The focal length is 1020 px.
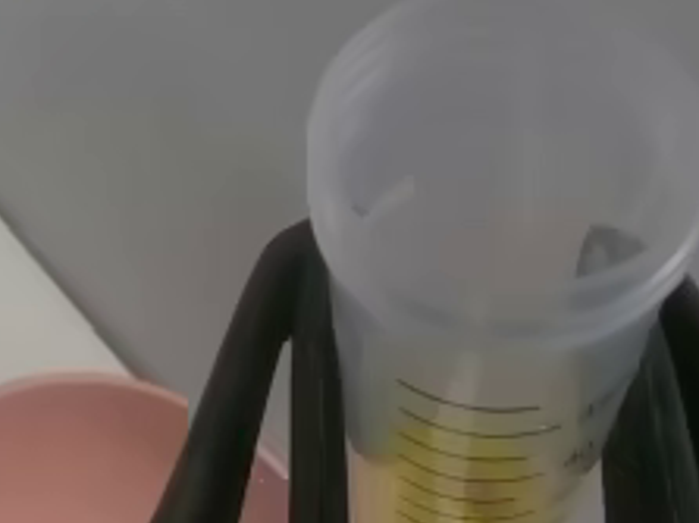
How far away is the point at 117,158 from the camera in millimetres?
333

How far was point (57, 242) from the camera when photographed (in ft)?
1.164

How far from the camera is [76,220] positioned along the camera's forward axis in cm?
34.8

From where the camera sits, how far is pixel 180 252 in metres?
0.339

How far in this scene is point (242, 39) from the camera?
0.992ft

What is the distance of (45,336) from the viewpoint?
347 mm

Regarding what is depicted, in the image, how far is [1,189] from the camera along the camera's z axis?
0.355 metres

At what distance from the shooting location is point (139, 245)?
0.343m

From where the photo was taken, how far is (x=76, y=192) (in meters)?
0.344
